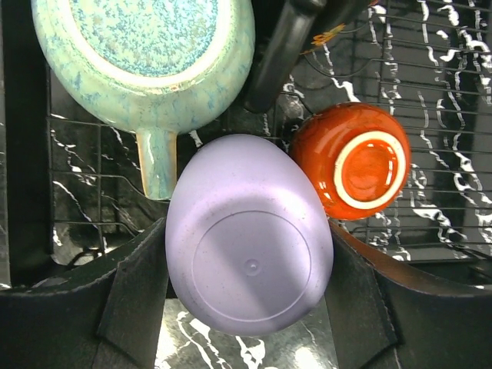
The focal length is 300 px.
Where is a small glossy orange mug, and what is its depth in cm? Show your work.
Position in the image: (350, 149)
Edges: (327, 109), (386, 206)
Apparent size = sqrt((386 - 327)**2 + (206 - 109)**2) = 114 px
Actual size ~ 7.5 cm
Distance from the camera = focal length * actual size / apparent size = 300 * 7.5 / 114 = 19.7 cm
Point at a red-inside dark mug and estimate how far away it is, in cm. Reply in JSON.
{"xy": [306, 23], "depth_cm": 13.7}
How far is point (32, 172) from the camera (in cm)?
18.2
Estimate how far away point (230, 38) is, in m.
0.134
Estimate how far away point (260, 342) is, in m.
0.279
